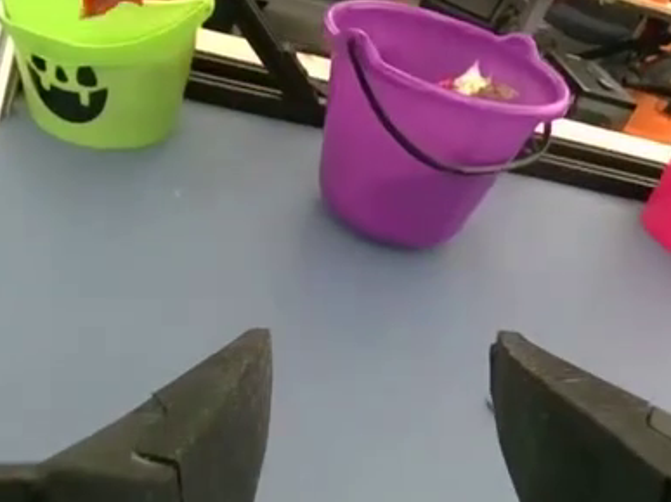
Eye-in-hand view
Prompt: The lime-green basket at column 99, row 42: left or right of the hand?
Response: left

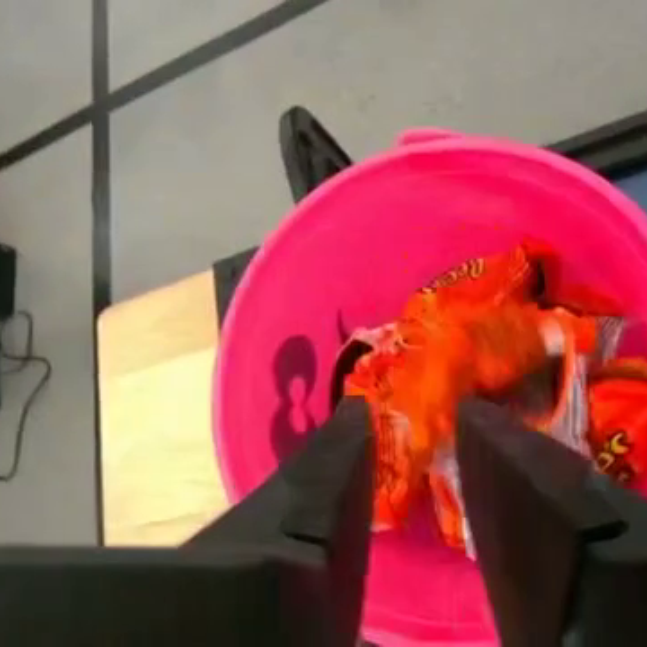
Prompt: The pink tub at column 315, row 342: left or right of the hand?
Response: left

